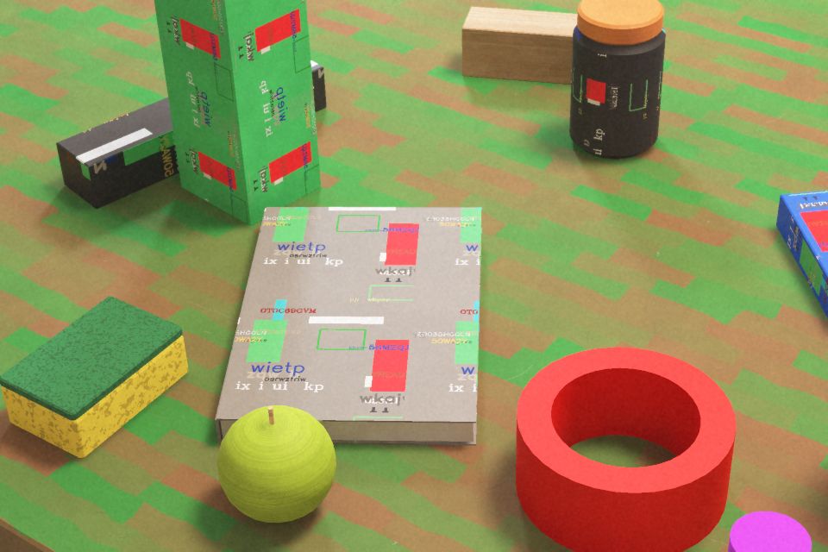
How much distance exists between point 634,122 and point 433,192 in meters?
0.147

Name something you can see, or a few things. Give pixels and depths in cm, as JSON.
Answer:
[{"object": "book", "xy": [362, 323], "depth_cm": 87.4}, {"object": "sponge", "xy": [94, 375], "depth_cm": 81.7}]

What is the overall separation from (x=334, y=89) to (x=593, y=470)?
501 millimetres

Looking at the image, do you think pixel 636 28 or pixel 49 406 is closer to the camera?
pixel 49 406

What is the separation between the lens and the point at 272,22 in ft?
3.050

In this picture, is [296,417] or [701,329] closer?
[296,417]

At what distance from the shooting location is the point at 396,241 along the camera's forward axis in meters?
0.942

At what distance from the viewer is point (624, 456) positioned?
0.802m

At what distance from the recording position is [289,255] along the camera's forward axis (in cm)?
93.3

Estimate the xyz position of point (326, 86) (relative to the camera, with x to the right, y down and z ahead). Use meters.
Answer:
(-0.068, -0.146, 1.143)

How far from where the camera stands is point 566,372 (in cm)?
78.6

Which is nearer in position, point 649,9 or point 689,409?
point 689,409

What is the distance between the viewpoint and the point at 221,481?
2.477 ft

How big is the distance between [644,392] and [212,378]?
0.826 ft

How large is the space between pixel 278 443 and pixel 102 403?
4.95 inches

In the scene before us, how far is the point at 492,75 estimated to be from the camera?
1.143 meters

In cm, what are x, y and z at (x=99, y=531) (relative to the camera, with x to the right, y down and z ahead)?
(-16.3, 13.3, 76.9)

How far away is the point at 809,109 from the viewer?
1.093 meters
